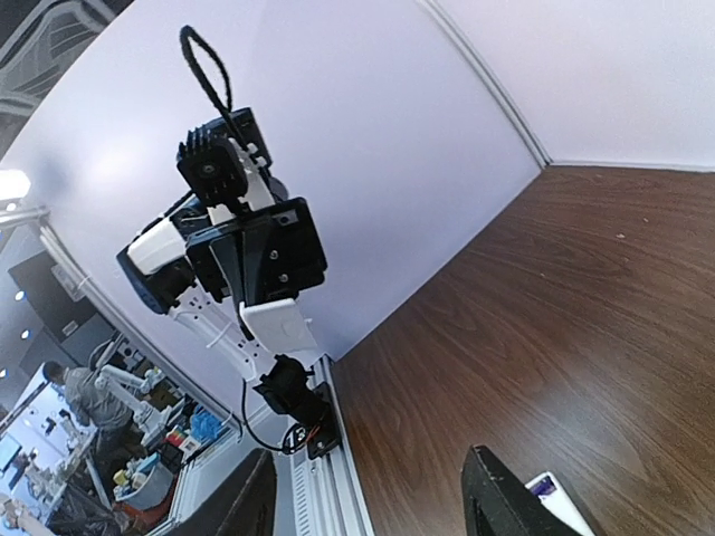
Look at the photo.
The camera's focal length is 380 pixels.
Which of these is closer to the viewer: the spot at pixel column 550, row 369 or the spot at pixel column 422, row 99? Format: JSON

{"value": "spot at pixel column 550, row 369"}

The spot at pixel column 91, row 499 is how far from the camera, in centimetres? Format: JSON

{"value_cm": 225}

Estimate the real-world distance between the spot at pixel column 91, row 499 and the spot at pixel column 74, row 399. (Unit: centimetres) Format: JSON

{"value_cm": 91}

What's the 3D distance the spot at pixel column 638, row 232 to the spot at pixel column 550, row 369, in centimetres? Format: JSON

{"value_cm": 25}

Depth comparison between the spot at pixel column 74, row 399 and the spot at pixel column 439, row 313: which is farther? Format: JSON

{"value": "spot at pixel column 74, row 399"}

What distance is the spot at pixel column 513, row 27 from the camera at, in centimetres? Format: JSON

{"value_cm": 62}

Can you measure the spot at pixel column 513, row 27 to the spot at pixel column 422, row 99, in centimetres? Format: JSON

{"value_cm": 26}

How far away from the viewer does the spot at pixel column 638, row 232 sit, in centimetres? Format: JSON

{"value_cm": 45}

